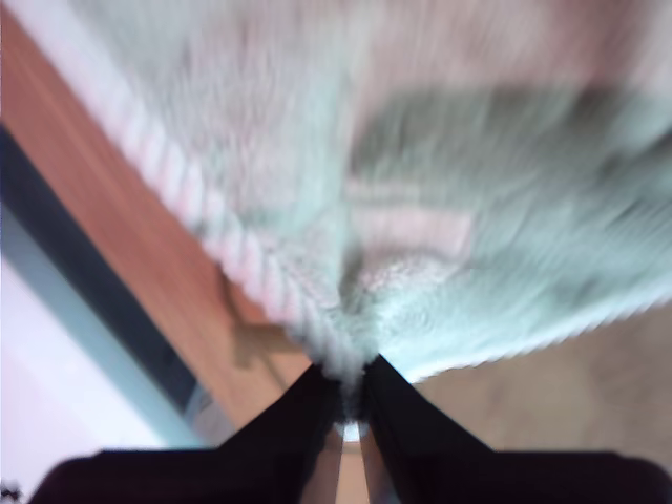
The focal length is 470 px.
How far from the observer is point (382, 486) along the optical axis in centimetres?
9.1

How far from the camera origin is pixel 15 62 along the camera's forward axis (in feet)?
0.519

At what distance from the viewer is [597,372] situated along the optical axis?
0.180m

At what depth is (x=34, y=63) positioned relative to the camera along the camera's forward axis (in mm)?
158

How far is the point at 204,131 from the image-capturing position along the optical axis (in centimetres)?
16.0

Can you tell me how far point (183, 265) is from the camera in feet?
0.571

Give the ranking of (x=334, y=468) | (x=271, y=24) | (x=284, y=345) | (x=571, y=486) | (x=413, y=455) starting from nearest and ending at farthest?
(x=571, y=486) < (x=413, y=455) < (x=334, y=468) < (x=271, y=24) < (x=284, y=345)

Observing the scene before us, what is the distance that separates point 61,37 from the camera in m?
0.154

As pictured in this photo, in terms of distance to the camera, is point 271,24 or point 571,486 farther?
point 271,24

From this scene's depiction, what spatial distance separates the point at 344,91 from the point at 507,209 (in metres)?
0.068

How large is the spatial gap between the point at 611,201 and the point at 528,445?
99mm

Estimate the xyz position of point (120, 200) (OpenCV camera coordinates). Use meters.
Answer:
(-0.079, -0.019, 0.169)

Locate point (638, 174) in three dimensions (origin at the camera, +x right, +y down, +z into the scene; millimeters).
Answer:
(99, -27, 160)

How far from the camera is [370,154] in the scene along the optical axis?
0.530 ft

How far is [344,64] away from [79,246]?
0.117 metres

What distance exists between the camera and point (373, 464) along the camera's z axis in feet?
0.329

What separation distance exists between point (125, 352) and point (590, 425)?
0.187 m

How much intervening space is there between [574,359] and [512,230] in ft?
0.187

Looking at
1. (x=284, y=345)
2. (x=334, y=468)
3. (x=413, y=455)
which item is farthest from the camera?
(x=284, y=345)

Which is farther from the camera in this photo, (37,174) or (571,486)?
(37,174)

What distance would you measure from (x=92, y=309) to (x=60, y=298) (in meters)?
0.013

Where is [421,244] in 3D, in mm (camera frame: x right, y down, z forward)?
(28, -4, 166)

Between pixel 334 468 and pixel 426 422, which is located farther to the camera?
pixel 334 468
